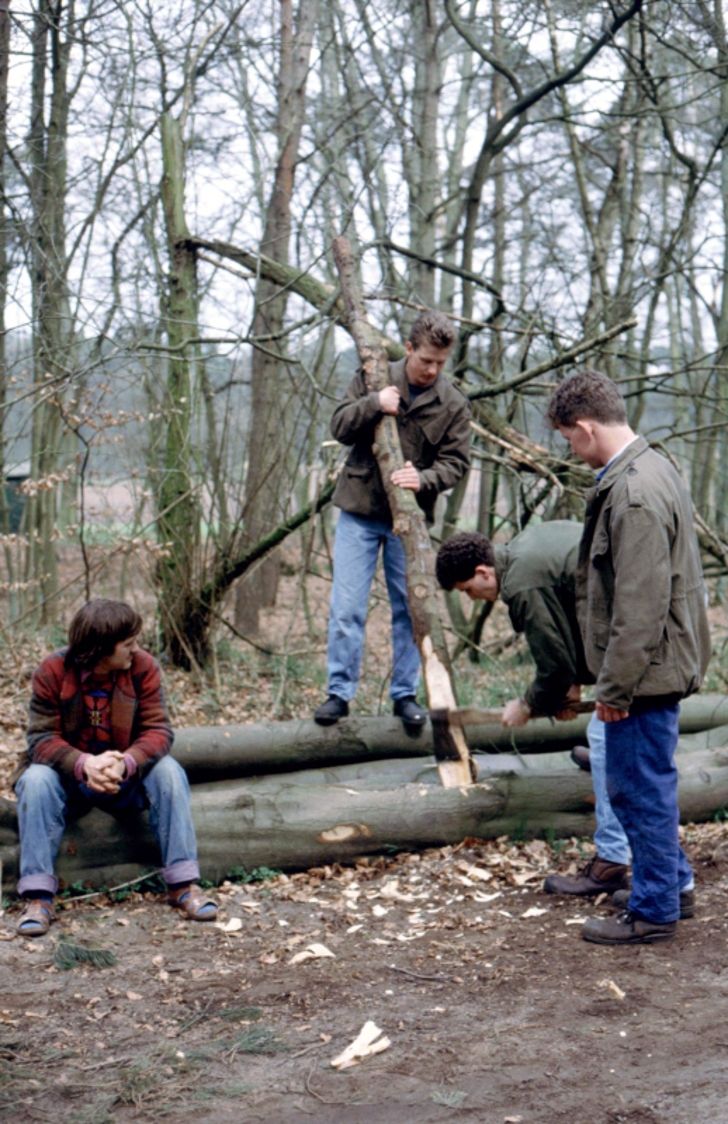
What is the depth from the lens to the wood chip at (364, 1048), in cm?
295.3
